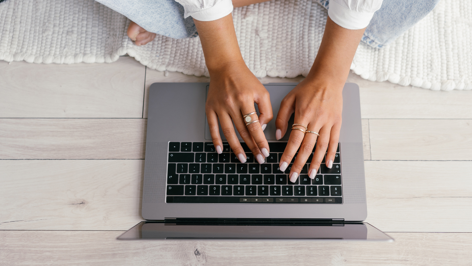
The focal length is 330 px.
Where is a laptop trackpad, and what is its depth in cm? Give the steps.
Position in the image: (271, 125)
Opposite edges: (205, 139), (294, 87)
Apparent size = √((294 − 205)² + (139 − 87)²) = 103 px
Physical size ≈ 17.5 cm
Depth = focal length × physical size / apparent size = 330 × 17.5 / 103 = 56.1 cm
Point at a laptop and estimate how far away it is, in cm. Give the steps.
Position in the image: (249, 185)
Opposite edges: (145, 162), (364, 196)
Apparent size = √((364 − 145)² + (196 − 162)²) = 222 px
Physical size ≈ 35.1 cm
Depth = focal length × physical size / apparent size = 330 × 35.1 / 222 = 52.2 cm
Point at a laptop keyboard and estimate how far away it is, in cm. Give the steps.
Position in the image: (245, 177)
Opposite edges: (167, 170), (342, 186)
Apparent size = √((342 − 167)² + (186 − 170)²) = 176 px
Physical size ≈ 27.7 cm
Depth = focal length × physical size / apparent size = 330 × 27.7 / 176 = 51.9 cm
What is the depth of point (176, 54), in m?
0.613
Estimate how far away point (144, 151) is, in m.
0.575
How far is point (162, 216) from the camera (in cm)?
52.9
